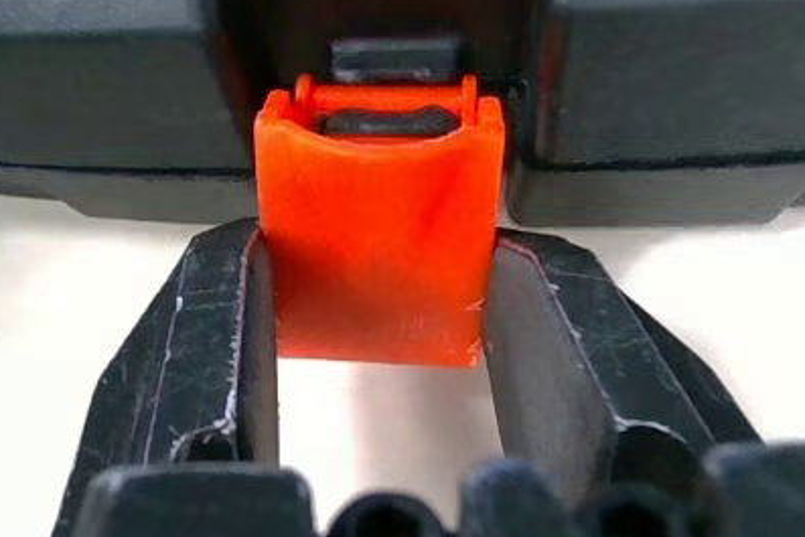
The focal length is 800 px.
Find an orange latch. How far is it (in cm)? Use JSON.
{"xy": [378, 175], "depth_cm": 9.4}
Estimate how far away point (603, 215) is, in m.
0.12
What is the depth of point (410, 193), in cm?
9.5
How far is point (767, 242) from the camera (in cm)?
12.1
